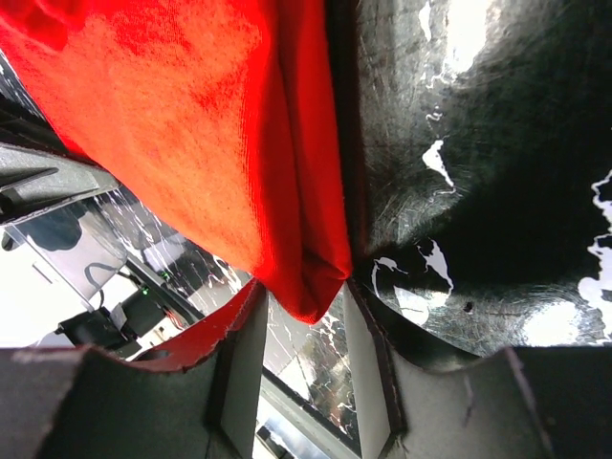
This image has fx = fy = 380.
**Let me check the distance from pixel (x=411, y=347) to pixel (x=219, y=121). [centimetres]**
7.6 centimetres

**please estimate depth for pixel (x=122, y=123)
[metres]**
0.154 metres

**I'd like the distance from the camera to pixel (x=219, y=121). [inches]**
4.1 inches

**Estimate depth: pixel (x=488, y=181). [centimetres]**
8.0 centimetres

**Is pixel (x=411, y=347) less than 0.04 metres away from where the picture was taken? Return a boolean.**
false

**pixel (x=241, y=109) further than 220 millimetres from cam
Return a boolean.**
false

